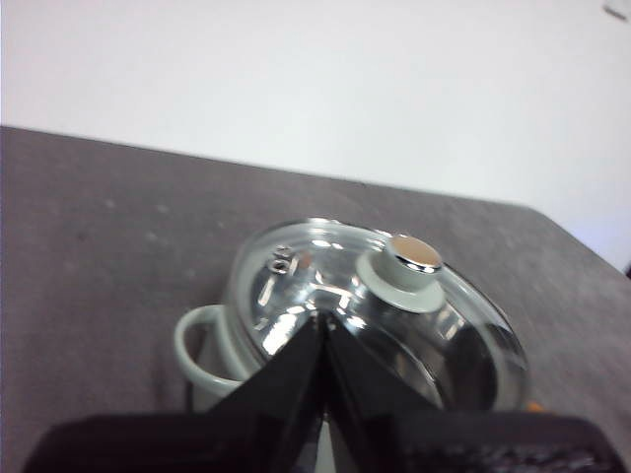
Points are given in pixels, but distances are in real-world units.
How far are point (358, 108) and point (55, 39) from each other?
0.505 metres

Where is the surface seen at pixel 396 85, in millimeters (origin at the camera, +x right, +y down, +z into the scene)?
(143, -294, 867)

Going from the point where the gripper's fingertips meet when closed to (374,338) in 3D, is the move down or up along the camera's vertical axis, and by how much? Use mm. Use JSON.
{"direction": "down", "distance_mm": 54}

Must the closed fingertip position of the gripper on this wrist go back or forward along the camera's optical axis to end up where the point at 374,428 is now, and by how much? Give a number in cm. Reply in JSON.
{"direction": "back", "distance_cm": 6.8}

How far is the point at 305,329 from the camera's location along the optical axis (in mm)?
117

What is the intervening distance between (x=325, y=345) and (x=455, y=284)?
1.136 feet

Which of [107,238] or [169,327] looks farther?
[107,238]

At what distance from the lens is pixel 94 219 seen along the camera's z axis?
55.2 centimetres

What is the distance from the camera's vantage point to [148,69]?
0.699 m

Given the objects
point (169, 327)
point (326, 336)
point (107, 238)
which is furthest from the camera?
point (107, 238)

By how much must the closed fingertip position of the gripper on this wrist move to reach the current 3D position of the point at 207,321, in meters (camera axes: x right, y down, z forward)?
(-0.080, 0.032, 0.179)

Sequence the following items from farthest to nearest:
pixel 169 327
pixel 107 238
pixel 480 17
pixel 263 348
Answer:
pixel 480 17 → pixel 107 238 → pixel 169 327 → pixel 263 348

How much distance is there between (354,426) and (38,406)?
355 millimetres

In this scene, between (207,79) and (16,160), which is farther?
(207,79)

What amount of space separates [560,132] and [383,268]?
3.195 ft

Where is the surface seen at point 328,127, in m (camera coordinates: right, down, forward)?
(0.012, -0.214, 0.870)

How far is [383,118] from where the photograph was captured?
0.901m

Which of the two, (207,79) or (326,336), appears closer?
(326,336)

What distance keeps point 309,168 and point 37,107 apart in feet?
1.531

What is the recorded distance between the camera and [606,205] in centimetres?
133.3

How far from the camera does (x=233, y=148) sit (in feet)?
2.705

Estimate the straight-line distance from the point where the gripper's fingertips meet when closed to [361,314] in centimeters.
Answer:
22.0

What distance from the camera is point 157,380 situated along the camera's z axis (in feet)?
1.287

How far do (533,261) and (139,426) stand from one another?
37.19 inches

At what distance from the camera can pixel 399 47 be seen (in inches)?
32.41

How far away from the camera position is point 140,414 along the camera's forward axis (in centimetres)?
36.2

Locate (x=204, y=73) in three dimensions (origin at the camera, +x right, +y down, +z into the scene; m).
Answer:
(-0.192, -0.267, 0.731)
